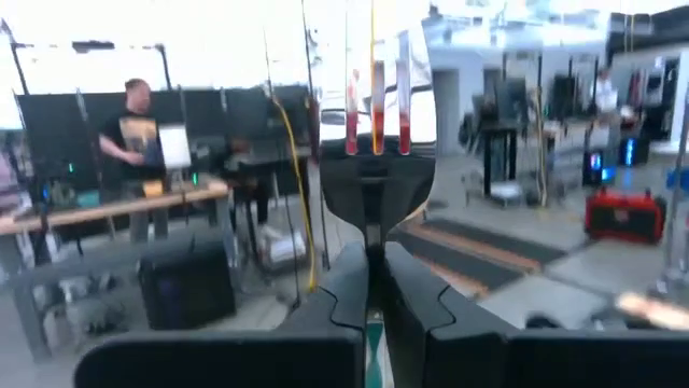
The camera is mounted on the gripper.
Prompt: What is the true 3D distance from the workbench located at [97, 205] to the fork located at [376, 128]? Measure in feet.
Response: 8.0 ft

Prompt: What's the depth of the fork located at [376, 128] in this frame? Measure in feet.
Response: 0.3 ft

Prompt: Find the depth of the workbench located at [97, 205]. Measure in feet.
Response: 6.7 ft

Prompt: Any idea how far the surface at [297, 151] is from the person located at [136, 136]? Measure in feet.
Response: 3.6 ft

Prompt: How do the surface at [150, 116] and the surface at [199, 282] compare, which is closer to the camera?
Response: The surface at [199, 282]

